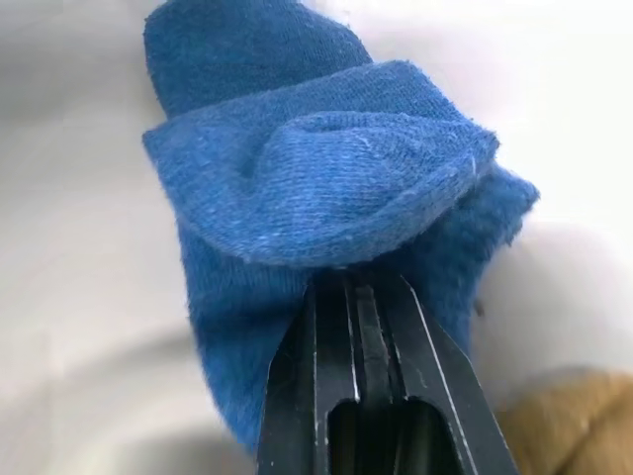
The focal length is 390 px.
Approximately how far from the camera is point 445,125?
80 millimetres

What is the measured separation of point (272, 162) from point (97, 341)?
65 millimetres

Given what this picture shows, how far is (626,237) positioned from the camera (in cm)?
11.3

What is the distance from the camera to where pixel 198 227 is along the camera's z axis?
78 millimetres

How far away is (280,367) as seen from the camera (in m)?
0.063

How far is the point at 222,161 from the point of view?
0.085 metres

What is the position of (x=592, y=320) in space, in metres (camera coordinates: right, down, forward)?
(0.073, 0.022, 0.100)

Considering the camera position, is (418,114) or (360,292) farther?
(418,114)

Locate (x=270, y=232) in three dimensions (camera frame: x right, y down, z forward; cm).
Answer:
(-0.7, -0.1, 6.7)

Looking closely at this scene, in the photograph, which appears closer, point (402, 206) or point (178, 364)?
point (402, 206)

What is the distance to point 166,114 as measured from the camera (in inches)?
4.92

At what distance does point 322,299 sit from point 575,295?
0.246 ft

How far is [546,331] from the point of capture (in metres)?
0.098

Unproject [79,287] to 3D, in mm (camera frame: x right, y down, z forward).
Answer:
(-63, 14, 105)

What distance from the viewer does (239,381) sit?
8.1cm

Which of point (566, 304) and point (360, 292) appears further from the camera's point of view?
point (566, 304)

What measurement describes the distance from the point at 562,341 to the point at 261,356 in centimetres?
7.5

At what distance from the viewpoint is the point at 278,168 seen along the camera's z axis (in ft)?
0.246

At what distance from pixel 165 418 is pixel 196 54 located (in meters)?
0.110

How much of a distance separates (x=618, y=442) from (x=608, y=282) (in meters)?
0.046

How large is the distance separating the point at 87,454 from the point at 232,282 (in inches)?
1.97
